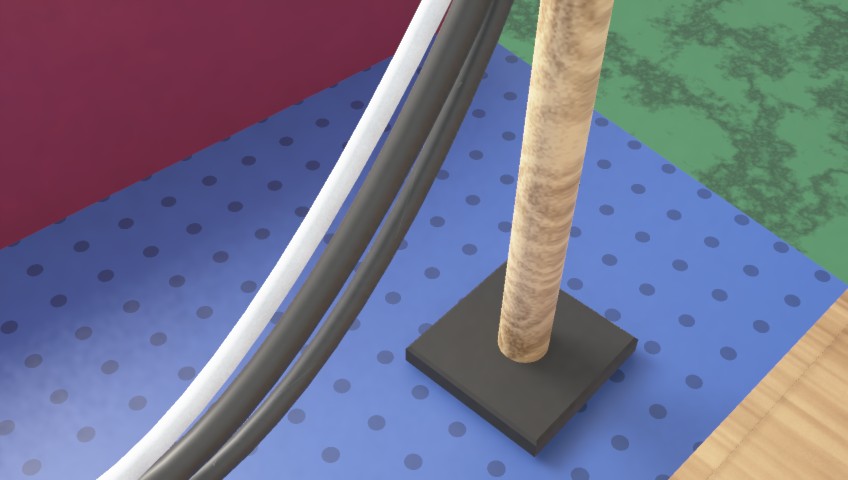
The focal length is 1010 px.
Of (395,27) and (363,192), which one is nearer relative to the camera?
(363,192)

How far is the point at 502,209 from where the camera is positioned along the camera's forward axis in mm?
680

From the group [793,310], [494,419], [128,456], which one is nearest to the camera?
[128,456]

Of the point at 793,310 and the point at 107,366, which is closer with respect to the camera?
the point at 107,366

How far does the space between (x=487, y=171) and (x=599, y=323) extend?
0.156 metres

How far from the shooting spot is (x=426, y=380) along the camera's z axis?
0.586 metres

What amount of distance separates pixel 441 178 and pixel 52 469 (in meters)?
0.311

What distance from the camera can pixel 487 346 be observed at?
1.917 feet

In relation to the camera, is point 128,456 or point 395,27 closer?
point 128,456

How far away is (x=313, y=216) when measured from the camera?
34.8cm

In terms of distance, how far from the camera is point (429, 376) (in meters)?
0.583

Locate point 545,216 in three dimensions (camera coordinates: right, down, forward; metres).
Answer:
(0.059, -0.011, 0.489)

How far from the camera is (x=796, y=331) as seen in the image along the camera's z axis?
616 mm

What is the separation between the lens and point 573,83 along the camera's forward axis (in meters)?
0.428

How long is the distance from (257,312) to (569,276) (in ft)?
1.077

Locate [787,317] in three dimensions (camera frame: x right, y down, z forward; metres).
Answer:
(0.224, 0.048, 0.623)

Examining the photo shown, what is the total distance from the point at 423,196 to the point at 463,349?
8.22 inches

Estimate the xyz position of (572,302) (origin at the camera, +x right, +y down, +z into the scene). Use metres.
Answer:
(0.089, 0.038, 0.608)

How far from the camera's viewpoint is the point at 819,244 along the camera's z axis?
1723 millimetres

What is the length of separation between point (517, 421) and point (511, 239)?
104mm

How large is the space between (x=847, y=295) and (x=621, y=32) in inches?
72.34

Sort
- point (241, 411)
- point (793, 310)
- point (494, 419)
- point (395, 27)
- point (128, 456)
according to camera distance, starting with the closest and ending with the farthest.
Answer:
1. point (128, 456)
2. point (241, 411)
3. point (494, 419)
4. point (793, 310)
5. point (395, 27)

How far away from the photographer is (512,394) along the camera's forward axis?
56.2 centimetres
